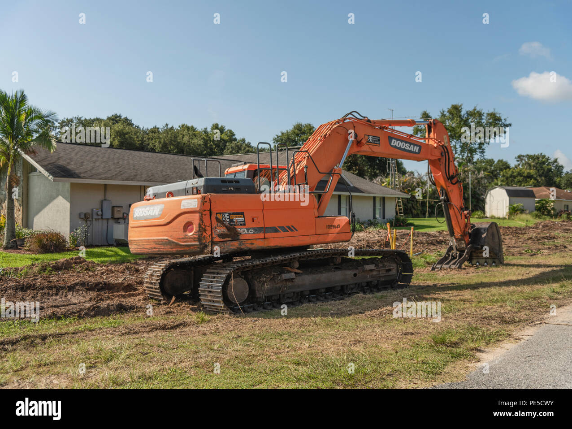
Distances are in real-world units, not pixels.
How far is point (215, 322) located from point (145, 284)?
2686 millimetres

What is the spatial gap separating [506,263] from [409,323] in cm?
962

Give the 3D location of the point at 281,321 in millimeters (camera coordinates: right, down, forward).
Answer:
(-79, 1787, 7730)

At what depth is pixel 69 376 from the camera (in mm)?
5110

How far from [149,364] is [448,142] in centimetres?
1126

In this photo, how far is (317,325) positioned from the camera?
7.45m

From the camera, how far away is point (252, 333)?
22.8 feet

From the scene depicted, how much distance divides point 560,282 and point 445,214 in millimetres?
3725

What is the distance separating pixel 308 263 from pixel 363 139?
11.6ft

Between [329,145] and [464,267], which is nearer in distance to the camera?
[329,145]

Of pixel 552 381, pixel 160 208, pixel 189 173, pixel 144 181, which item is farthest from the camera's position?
pixel 189 173

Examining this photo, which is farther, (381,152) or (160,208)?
(381,152)

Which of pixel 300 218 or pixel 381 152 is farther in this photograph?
pixel 381 152

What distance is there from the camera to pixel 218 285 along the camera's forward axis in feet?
27.4

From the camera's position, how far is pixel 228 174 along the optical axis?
10.3 metres

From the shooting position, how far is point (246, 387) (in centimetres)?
469

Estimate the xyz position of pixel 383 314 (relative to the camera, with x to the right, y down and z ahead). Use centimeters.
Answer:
(175, 179, 828)

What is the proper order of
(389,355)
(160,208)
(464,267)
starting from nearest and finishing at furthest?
1. (389,355)
2. (160,208)
3. (464,267)

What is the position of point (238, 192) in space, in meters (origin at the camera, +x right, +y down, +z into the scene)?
(-0.89, -0.42, 8.76)

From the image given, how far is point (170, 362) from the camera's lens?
5527 mm

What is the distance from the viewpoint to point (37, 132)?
1881cm

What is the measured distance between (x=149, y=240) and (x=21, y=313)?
2607 mm

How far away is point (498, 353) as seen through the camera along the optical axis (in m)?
5.91
